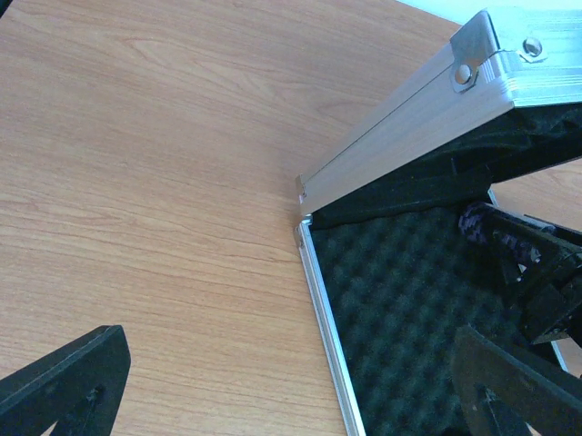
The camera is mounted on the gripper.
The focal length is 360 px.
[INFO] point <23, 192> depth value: 0.284 meters
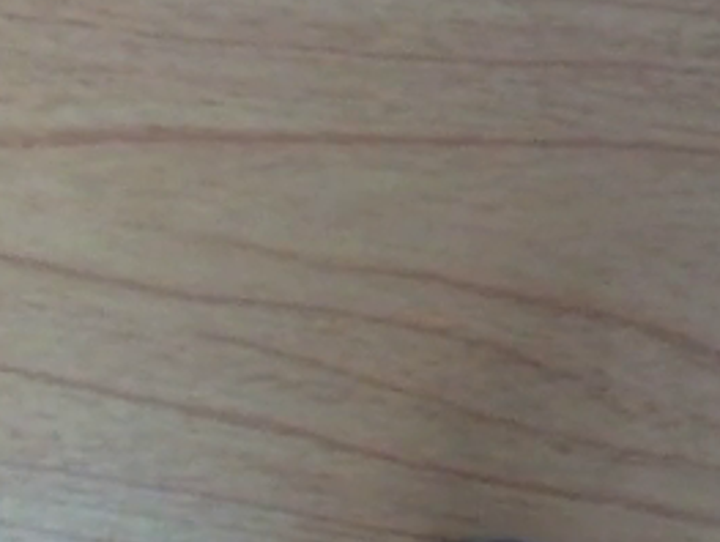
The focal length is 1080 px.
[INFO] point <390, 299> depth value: 0.124 meters
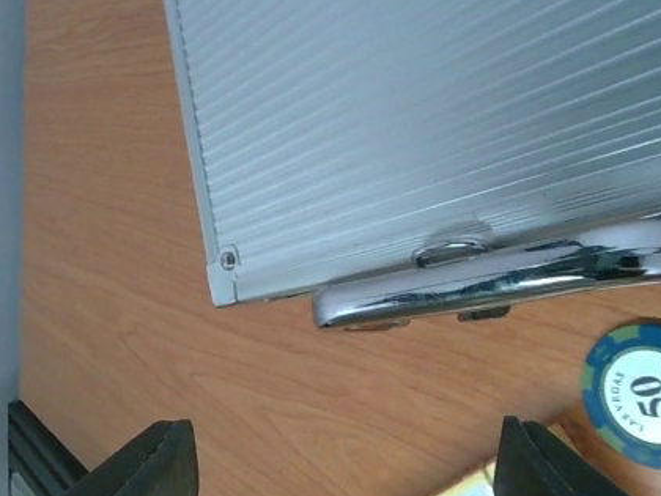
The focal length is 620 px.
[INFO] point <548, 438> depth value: 0.083 meters
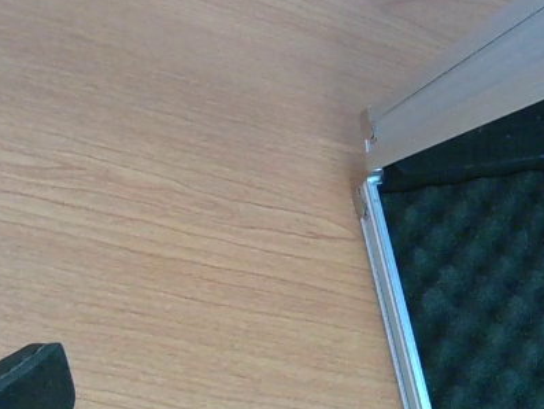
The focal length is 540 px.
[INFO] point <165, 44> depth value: 0.332 meters
